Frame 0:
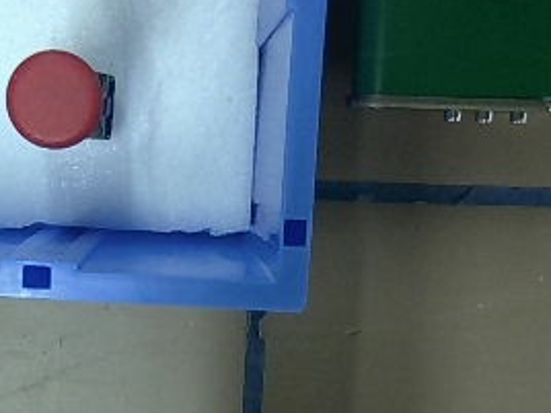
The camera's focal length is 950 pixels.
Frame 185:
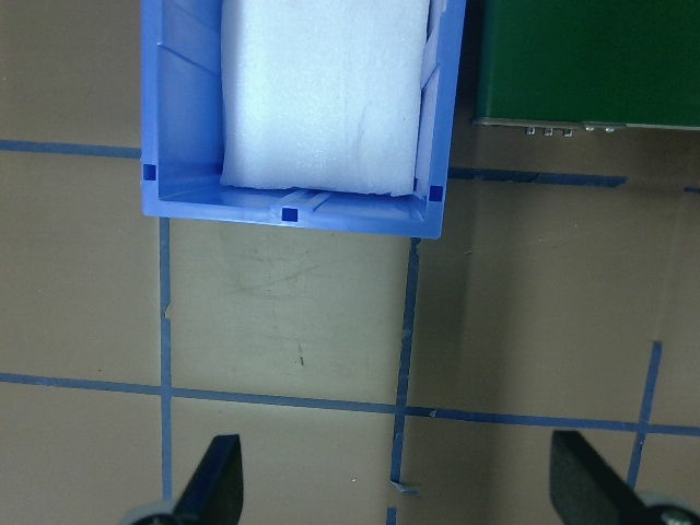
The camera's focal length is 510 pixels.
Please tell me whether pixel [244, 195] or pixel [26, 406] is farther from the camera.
pixel [26, 406]
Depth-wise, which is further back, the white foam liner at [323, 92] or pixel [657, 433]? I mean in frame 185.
pixel [657, 433]
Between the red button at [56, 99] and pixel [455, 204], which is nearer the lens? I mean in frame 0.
red button at [56, 99]
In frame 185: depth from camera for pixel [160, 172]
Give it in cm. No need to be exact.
34
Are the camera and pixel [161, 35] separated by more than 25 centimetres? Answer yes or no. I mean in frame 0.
Yes
